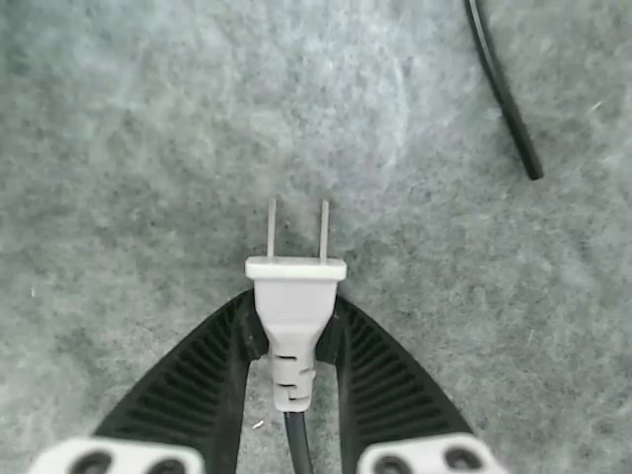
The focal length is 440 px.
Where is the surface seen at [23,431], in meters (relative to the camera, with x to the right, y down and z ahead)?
(-0.085, 0.055, 0.125)

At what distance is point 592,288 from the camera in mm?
124

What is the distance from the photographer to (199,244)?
11.4 cm

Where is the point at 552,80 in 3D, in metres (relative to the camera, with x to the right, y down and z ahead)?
(0.055, -0.038, 0.109)

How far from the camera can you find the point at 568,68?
109 mm

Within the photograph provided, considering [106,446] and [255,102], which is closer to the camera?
[106,446]

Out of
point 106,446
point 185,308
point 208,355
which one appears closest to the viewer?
point 106,446

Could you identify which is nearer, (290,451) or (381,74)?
(381,74)

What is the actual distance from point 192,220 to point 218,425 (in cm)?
5.1

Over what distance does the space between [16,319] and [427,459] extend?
4.24 inches

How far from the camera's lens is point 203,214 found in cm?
11.2

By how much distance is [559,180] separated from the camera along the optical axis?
0.379 feet

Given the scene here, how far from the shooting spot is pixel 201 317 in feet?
0.391

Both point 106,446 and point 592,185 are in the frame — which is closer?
point 106,446

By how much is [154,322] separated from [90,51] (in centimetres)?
6.8

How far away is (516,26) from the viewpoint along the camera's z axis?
106 millimetres

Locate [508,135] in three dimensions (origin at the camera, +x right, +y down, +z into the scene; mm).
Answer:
(46, -25, 112)

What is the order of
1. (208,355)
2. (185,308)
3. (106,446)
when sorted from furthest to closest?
(185,308), (208,355), (106,446)

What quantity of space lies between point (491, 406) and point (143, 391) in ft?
0.318

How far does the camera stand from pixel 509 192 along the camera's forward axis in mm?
116

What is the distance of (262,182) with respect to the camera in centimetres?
11.1

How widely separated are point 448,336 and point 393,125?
6.0cm
